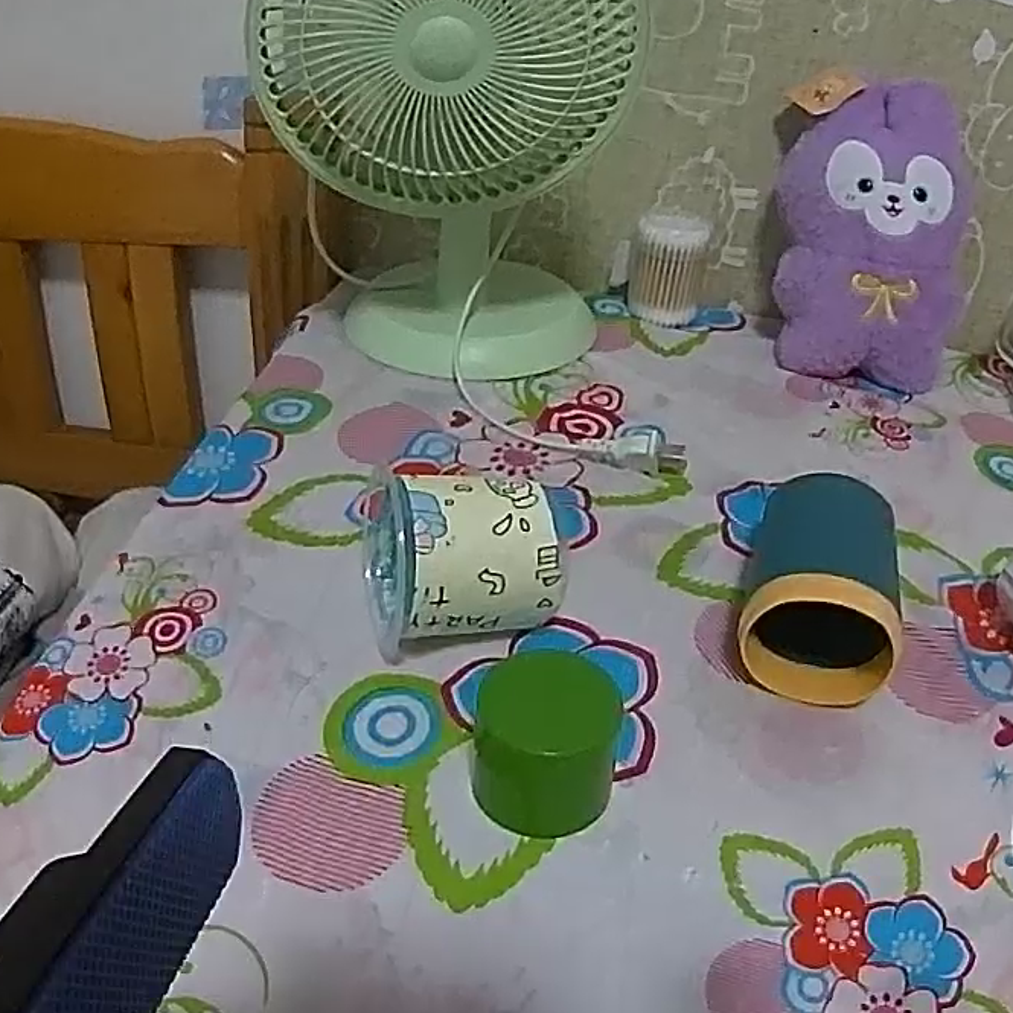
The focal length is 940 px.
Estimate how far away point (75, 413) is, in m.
0.805
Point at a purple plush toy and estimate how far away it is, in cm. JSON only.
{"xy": [872, 232], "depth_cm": 60.5}
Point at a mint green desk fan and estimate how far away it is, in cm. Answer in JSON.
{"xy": [451, 96], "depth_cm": 45.3}
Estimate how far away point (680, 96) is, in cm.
65.4
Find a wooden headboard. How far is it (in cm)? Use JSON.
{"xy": [34, 249], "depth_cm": 70.7}
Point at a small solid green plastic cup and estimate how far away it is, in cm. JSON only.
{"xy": [546, 744], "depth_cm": 29.7}
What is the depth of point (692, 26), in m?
0.625
